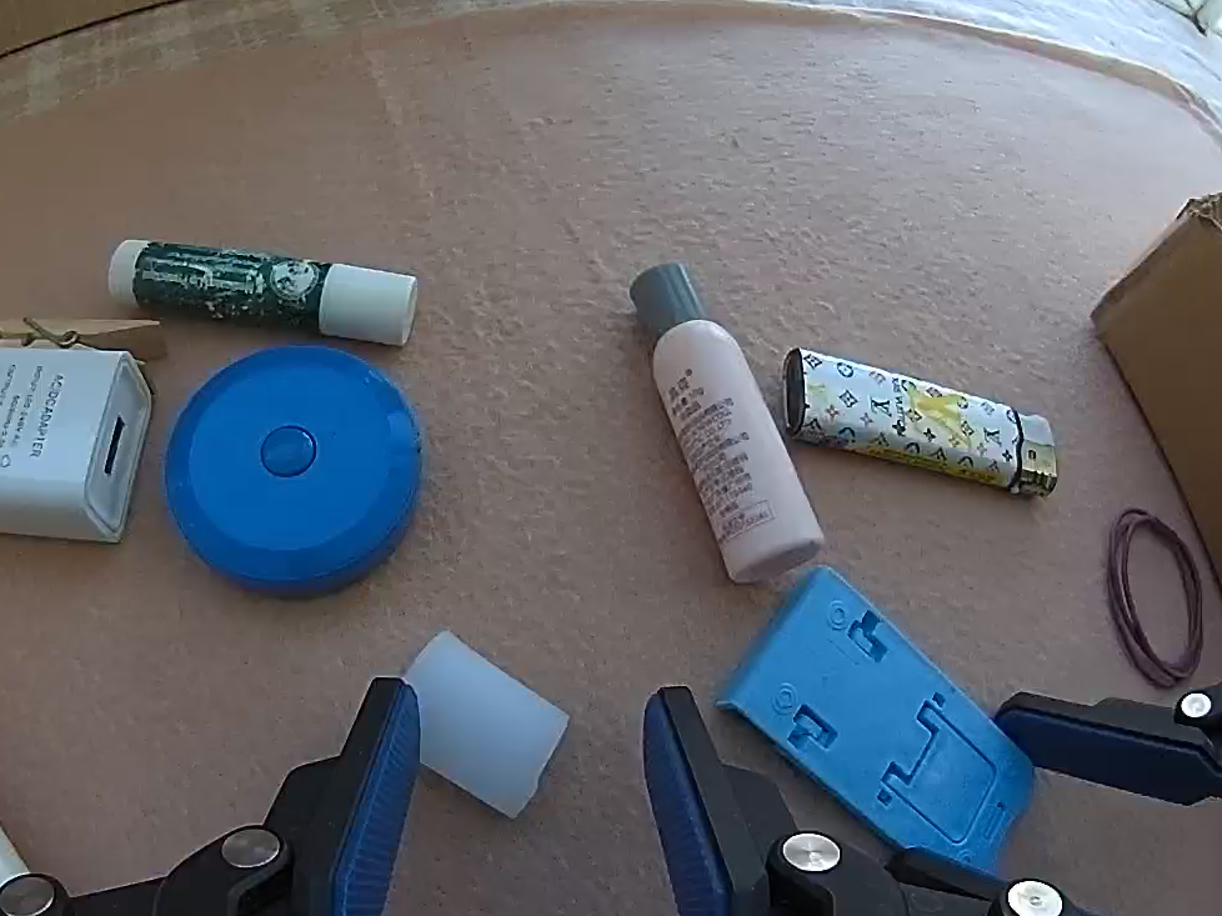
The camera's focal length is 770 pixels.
the small white cap at (487, 739) overall length = 30 mm
depth reading for the patterned lighter at (916, 421) = 166 mm
larger camera distance the green lip balm at (263, 286) or the small white cap at (487, 739) = the green lip balm
the small white cap at (487, 739) grasp width = 21 mm
range the white charger at (29, 443) to the pink bottle at (722, 436) = 133 mm
the patterned lighter at (916, 421) distance from the round blue tape measure at (294, 467) = 139 mm
